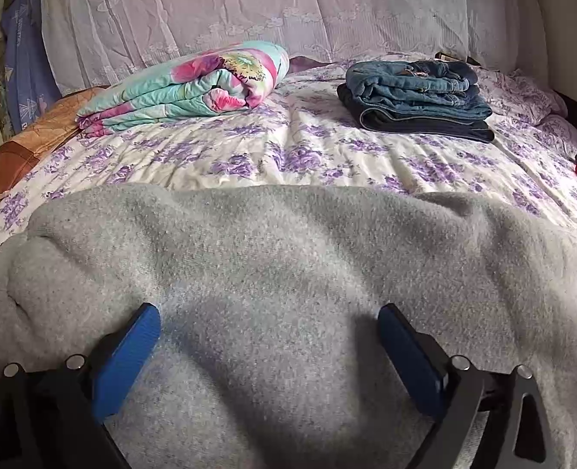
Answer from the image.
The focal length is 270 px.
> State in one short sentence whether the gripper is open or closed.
The gripper is open.
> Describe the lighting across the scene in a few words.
Dim and uneven indoor lighting
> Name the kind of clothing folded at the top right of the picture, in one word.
Jeans
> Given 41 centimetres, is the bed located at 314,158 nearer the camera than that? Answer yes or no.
yes
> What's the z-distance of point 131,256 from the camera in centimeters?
10.1
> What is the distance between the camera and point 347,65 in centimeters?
62.7
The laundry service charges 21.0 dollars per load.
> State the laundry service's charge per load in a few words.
21.0 dollars
